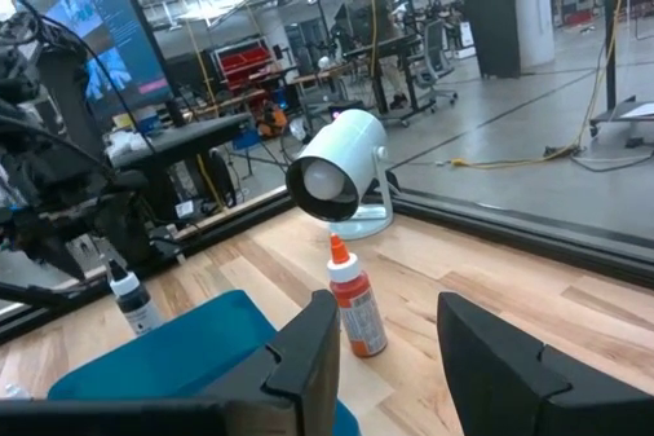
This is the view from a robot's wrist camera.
If one arm comes in from the left edge of the photo and another from the right, which arm is nearer to the teal bin seen at (173,360), right or left?
Answer:
left
Would turning the camera right reduce the error in centring the teal bin seen at (173,360)?
Answer:
no
